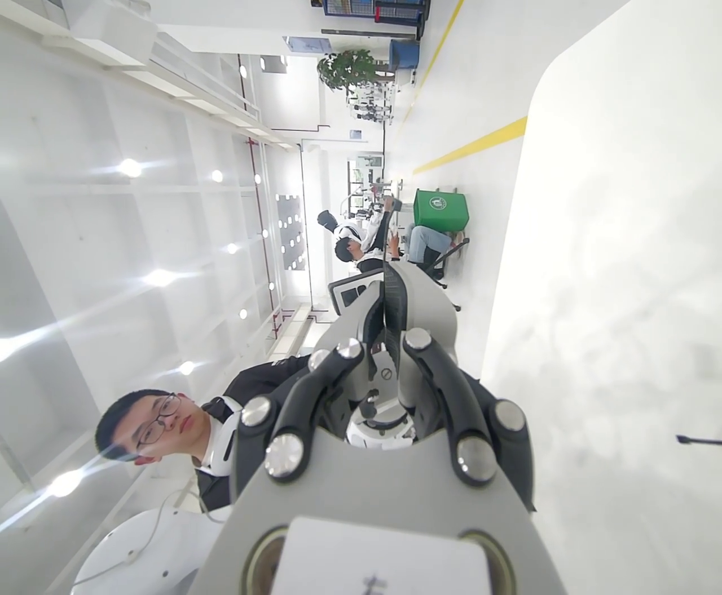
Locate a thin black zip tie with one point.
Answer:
(387, 231)

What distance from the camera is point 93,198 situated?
11.111 ft

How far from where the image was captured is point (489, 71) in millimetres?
1964

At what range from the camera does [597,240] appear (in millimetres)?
261

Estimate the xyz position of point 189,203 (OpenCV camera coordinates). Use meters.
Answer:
(-3.713, -1.442, 4.808)

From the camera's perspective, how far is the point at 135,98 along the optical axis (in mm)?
3894

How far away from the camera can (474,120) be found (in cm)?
222.2

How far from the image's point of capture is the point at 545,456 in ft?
1.069

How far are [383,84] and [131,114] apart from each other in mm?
4373

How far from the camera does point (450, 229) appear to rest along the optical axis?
7.579 feet

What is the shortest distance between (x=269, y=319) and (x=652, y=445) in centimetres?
796.4

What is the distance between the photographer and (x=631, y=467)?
0.718 feet

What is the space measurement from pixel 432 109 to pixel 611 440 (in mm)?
4227

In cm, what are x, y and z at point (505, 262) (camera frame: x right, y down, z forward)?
(21.6, -2.7, 44.1)

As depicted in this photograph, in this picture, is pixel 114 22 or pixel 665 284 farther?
pixel 114 22

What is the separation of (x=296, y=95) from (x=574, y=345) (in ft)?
28.650

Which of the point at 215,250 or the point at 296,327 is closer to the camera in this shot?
the point at 215,250

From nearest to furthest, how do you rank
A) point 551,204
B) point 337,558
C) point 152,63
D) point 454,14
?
1. point 337,558
2. point 551,204
3. point 454,14
4. point 152,63
